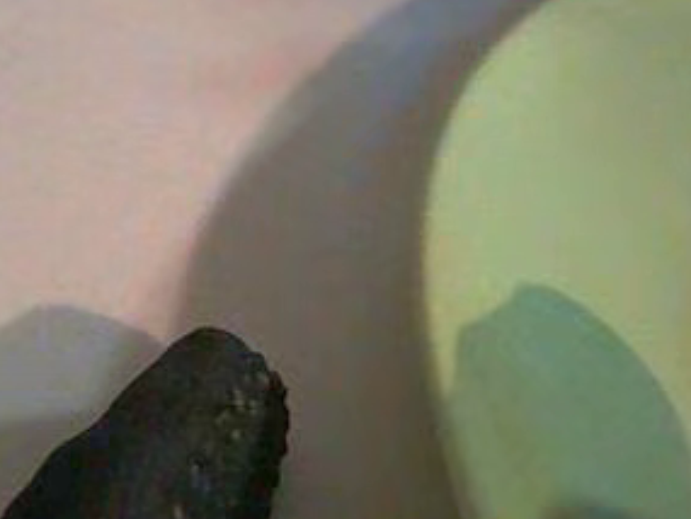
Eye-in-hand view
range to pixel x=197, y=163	14.4 centimetres
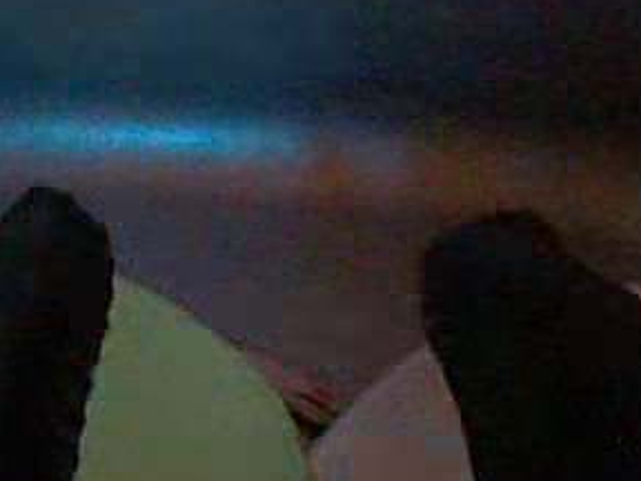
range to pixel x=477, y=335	9.1 centimetres
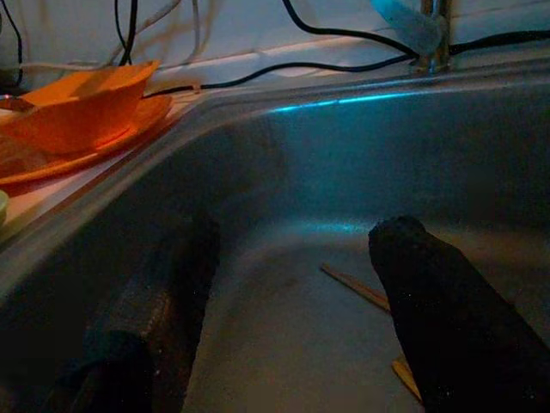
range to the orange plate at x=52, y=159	32.2 centimetres
